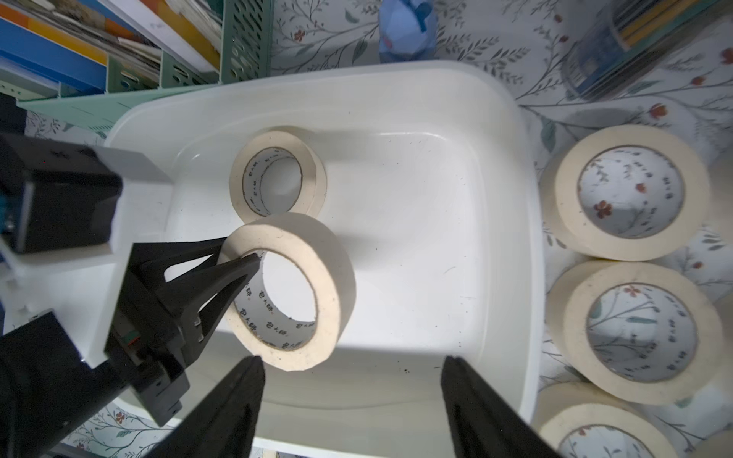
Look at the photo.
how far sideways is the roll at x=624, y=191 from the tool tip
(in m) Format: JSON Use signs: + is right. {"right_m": 0.277}
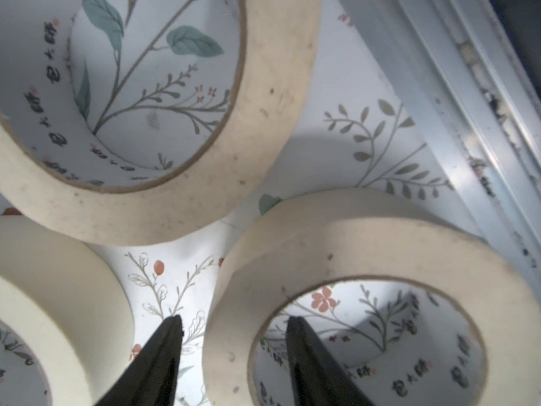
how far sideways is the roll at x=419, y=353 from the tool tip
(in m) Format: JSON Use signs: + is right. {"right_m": 0.083}
